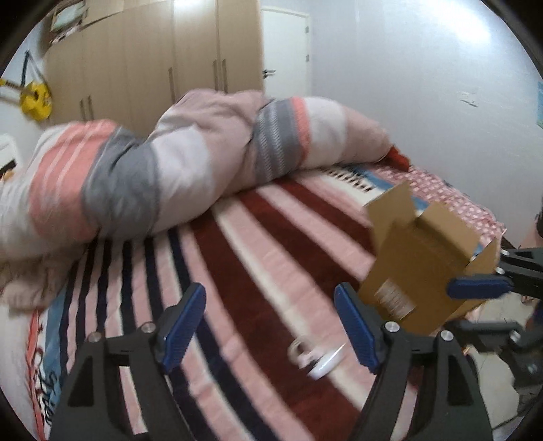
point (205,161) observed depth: 452mm
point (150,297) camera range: 345mm
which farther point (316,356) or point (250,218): point (250,218)
